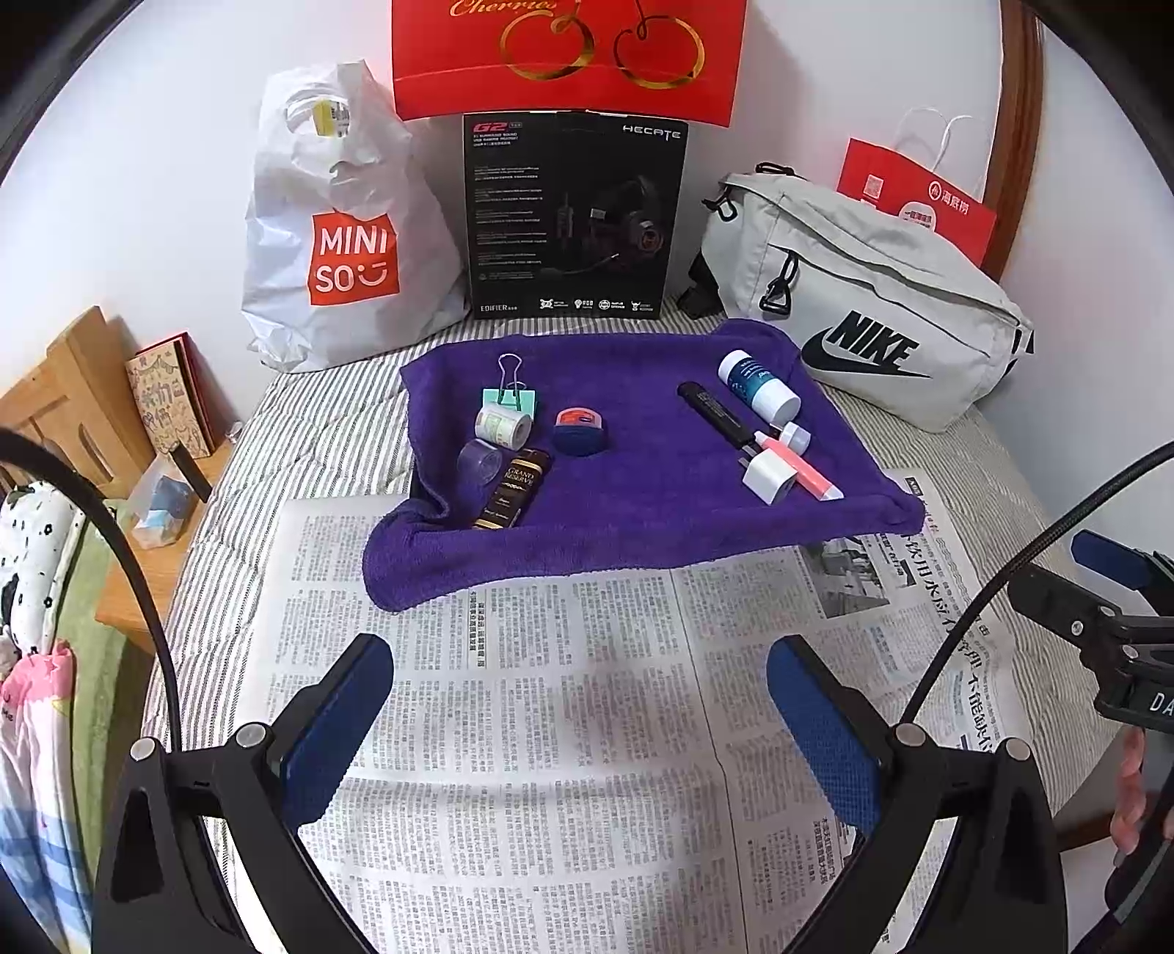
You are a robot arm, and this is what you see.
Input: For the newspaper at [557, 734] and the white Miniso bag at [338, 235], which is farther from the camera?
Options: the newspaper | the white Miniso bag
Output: the white Miniso bag
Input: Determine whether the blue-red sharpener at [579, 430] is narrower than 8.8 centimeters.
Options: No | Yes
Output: Yes
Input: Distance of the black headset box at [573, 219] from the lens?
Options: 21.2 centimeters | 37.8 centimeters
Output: 37.8 centimeters
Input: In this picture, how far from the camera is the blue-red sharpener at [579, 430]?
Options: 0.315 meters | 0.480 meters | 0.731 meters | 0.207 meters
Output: 0.315 meters
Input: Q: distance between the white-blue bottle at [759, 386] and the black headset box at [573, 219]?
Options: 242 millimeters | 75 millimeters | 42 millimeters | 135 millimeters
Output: 242 millimeters
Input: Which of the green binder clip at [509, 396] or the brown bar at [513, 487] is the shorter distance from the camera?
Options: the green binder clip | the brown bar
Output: the brown bar
